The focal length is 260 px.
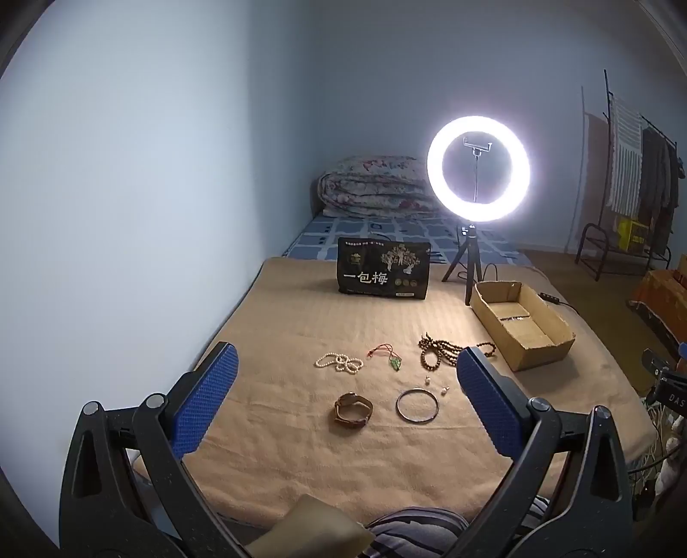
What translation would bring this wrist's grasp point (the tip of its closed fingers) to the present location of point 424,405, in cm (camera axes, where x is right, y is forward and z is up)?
(13.0, 24.6, -18.4)

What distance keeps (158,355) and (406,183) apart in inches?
51.00

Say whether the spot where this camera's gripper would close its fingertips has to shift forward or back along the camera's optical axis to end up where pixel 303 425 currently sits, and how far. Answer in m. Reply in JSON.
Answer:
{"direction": "forward", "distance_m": 0.223}

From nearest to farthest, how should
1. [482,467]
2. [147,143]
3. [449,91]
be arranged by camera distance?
[482,467] → [147,143] → [449,91]

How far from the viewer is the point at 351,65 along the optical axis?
4.524ft

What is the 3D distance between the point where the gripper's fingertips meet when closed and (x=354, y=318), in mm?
478

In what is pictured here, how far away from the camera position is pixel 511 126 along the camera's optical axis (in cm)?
144.0

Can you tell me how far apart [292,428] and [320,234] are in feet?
3.061

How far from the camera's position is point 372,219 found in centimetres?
136.7

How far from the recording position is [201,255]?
505 mm

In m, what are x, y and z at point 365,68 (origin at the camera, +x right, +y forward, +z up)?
(0.140, 1.382, 1.347)

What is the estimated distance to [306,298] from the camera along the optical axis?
67.9 cm

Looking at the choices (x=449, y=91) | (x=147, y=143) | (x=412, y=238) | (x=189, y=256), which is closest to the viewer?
(x=147, y=143)

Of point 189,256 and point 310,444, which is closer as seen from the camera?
point 310,444

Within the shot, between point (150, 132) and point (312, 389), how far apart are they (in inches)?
20.47

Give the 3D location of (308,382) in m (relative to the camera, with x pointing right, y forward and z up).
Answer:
(-0.063, 0.431, -0.194)

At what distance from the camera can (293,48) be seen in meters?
0.832

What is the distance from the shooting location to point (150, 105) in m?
0.286

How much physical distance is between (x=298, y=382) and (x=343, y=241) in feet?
1.199

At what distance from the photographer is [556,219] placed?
1.692 m

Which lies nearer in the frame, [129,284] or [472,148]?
[129,284]

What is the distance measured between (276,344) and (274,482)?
290mm

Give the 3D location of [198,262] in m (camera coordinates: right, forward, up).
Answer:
(-0.306, 0.495, 0.019)

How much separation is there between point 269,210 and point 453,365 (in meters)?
0.721

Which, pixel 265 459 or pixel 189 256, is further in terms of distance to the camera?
pixel 189 256

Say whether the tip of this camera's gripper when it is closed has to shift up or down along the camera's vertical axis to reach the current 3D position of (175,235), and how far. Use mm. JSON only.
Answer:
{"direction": "up", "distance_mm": 103}

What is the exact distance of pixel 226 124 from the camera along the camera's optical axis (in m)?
0.531
